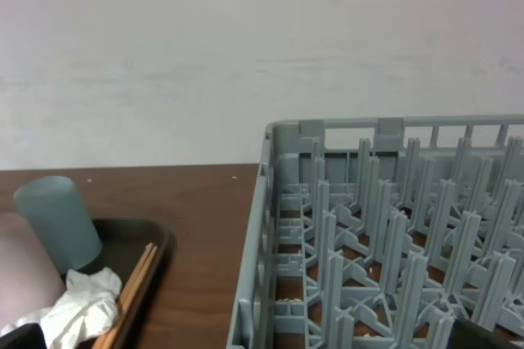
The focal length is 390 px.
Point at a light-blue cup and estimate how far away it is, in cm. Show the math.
Position in the image: (49, 202)
Edge pixels: (35, 179), (84, 264)
Span in the image = √((84 - 35)² + (264 - 179)²) = 98 px
Physical span ≈ 9.8 cm
Distance from the camera = focal length × physical span / span in the image = 390 × 9.8 / 98 = 39.0 cm
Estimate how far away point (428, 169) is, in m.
0.422
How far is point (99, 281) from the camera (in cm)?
35.5
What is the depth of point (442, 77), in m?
0.534
